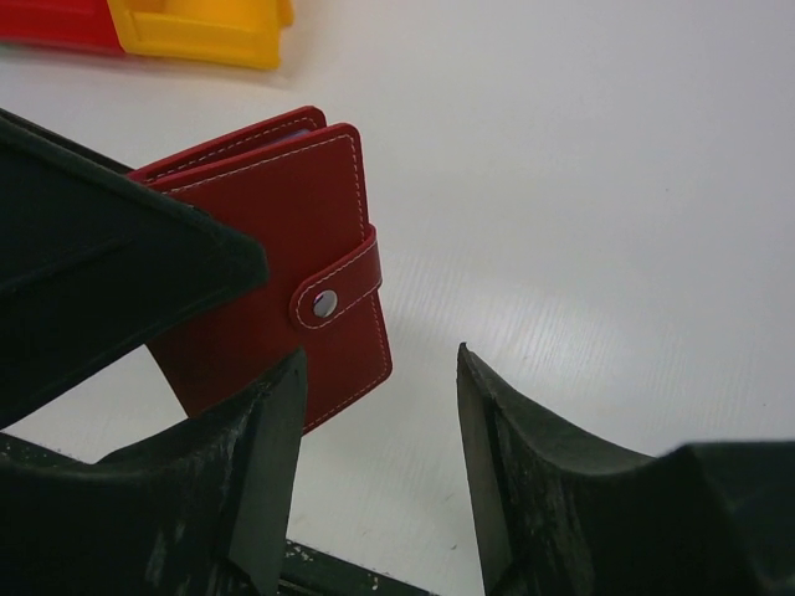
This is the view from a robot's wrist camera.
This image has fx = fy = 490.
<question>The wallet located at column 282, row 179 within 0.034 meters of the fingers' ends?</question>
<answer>nope</answer>
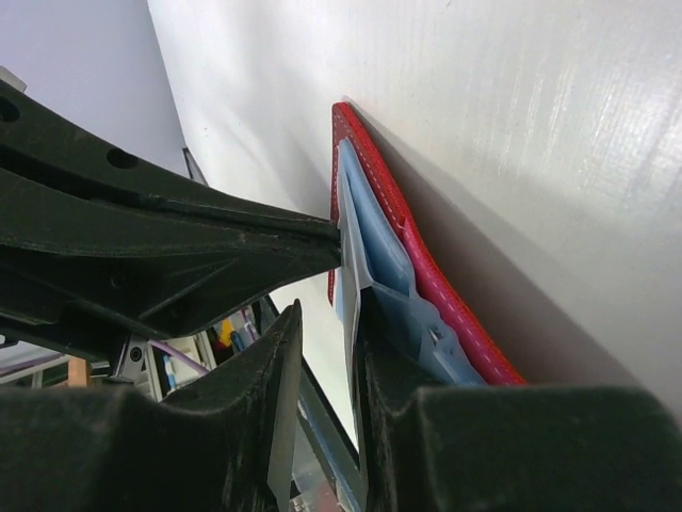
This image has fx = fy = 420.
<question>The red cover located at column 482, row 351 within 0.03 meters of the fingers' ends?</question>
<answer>nope</answer>
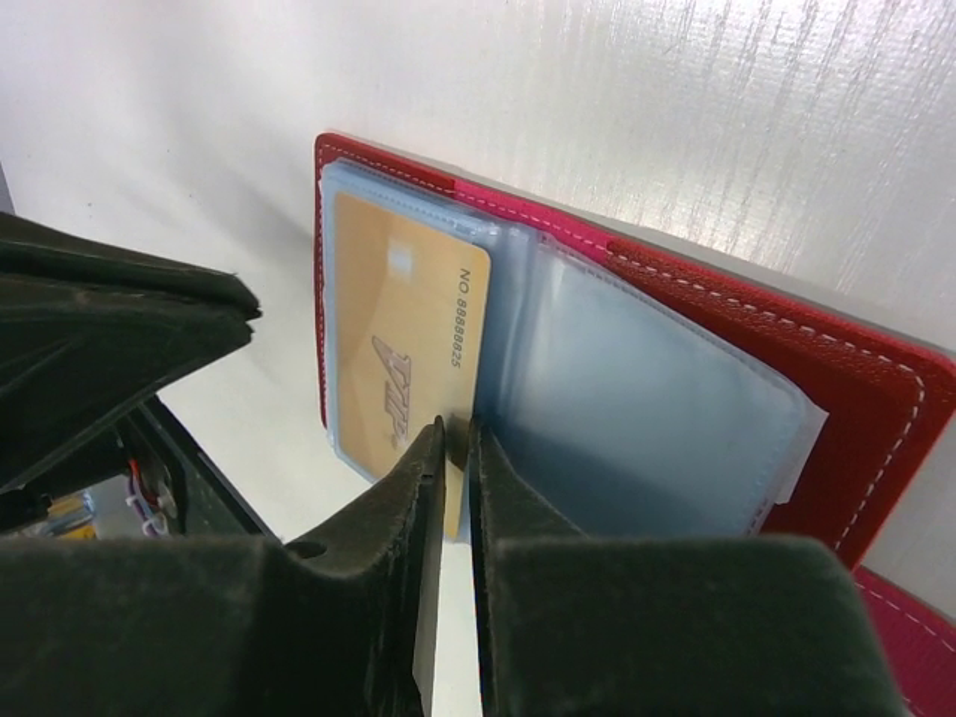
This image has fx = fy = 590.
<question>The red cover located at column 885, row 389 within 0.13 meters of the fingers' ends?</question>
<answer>yep</answer>
